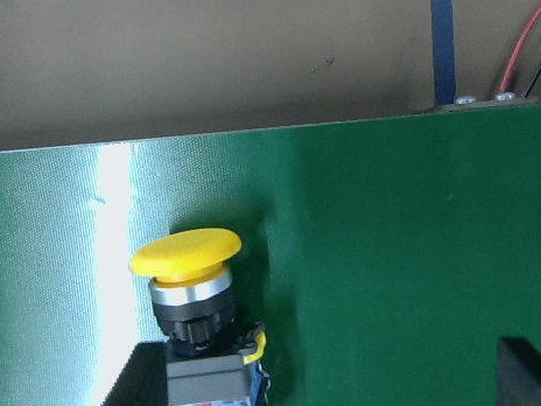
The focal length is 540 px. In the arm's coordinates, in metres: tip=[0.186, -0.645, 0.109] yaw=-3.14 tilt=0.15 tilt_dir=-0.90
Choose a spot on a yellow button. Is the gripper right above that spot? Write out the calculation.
Yellow button: at (190, 256)
Where the gripper would land: (331, 307)
Offset right in the picture: about -0.049 m
Offset up in the picture: about 0.023 m
Picture right, in the arm's axes = (cos(yaw), sin(yaw)) = (cos(-3.14), sin(-3.14)) = (-1.000, -0.002)
Picture up, in the arm's axes = (-sin(yaw), cos(yaw)) = (0.002, -1.000)
Move = offset right * picture right + offset up * picture up = -0.049 * (-1.000, -0.002) + 0.023 * (0.002, -1.000) = (0.049, -0.023) m
Target = tip + move = (0.186, -0.645) + (0.049, -0.023) = (0.235, -0.668) m
Length of the move = sqrt(0.049^2 + (-0.023)^2) = 0.054 m
Lined up (within 0.02 m)? 0.054 >= 0.02, so no
